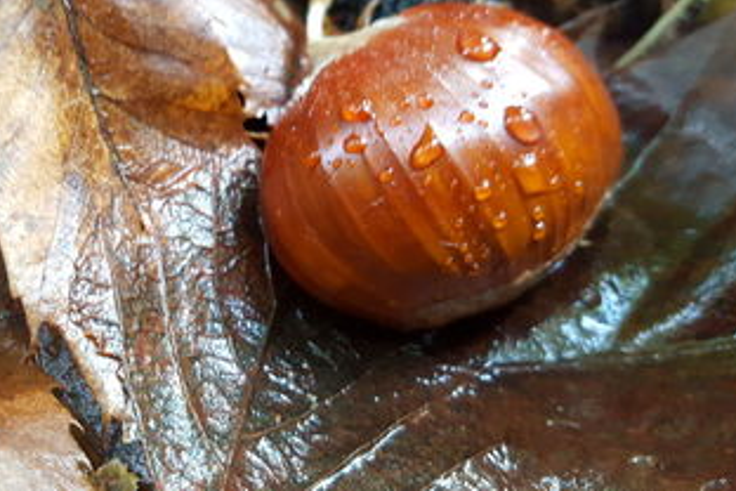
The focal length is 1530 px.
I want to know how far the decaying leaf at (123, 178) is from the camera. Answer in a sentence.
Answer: The decaying leaf at (123, 178) lies at roughly 4.7 in from the camera.
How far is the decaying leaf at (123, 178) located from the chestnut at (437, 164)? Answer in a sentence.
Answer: Between the decaying leaf at (123, 178) and the chestnut at (437, 164), the distance is 1.0 in.
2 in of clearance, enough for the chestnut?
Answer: yes
